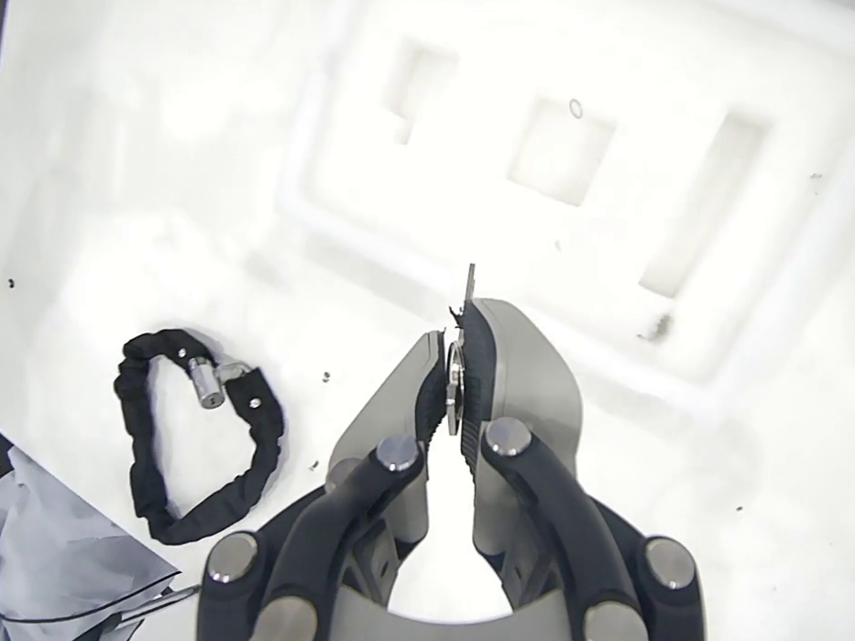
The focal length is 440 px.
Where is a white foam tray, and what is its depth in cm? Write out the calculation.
Pixel: (650, 138)
Opposite edges: (324, 48), (843, 238)
Apparent size = √((843 − 324)² + (238 − 48)²) = 553 px
True size ≈ 31.5 cm
Depth = focal length × true size / apparent size = 440 × 31.5 / 553 = 25.1 cm
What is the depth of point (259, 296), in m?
0.361
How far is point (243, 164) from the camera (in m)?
0.344
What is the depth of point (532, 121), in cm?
24.7
